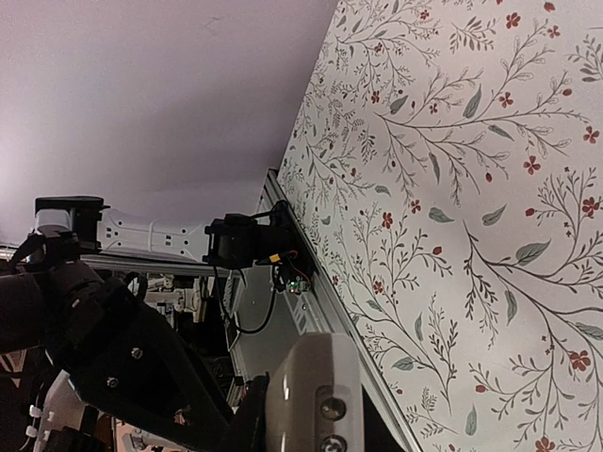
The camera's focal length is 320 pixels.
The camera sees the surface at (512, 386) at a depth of 7.5 inches.
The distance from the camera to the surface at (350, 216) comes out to 16.6 inches.
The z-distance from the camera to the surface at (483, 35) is 9.2 inches.
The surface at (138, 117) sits 22.1 inches from the camera.
